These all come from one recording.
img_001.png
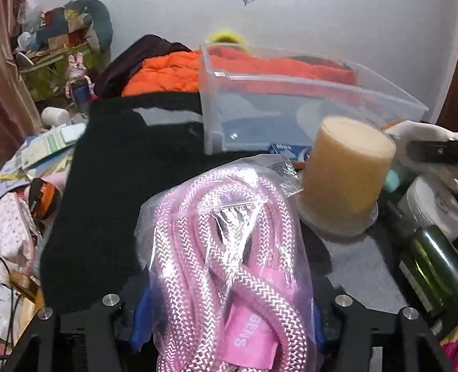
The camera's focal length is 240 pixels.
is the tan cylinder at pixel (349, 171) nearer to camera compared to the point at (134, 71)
Yes.
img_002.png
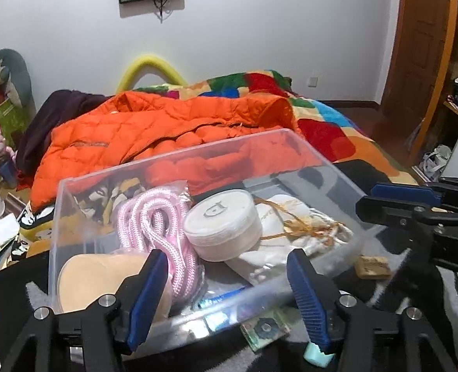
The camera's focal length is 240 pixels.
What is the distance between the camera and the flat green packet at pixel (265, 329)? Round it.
0.16 metres.
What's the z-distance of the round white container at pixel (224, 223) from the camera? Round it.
0.18 metres.
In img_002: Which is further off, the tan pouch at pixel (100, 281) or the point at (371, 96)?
The point at (371, 96).
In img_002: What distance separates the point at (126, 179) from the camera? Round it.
0.22 metres.
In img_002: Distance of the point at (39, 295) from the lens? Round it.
0.16 metres.
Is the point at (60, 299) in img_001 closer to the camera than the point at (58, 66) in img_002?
Yes.
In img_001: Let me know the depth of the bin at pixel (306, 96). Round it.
0.18 metres.
